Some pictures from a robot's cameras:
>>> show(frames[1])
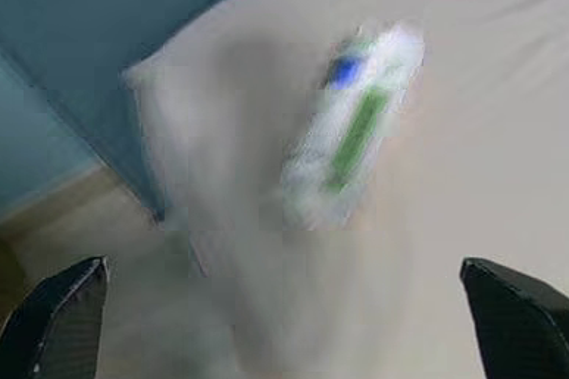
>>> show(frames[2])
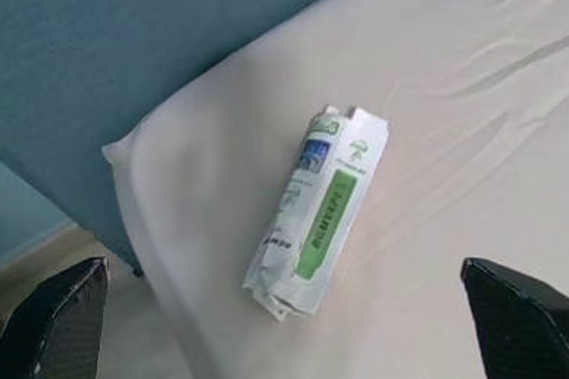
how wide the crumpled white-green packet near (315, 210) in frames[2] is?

0.045 m

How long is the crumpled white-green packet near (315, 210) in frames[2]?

0.141 m

